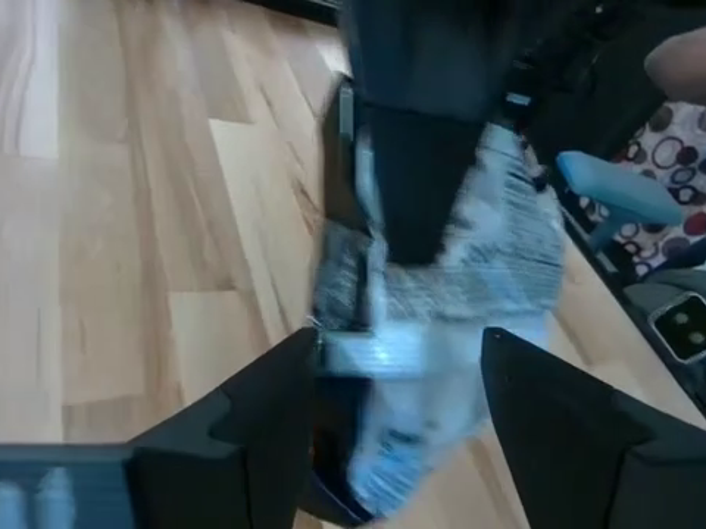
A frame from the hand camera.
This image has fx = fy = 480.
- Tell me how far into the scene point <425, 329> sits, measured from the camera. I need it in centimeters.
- Depth: 11.9 cm.
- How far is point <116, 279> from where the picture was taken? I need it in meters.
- Around 0.223 m.
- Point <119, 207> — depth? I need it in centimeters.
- Somewhere near 25.0 cm.
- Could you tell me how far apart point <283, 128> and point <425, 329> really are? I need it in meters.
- About 0.277 m apart.
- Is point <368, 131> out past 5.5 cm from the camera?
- Yes
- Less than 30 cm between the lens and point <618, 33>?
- No
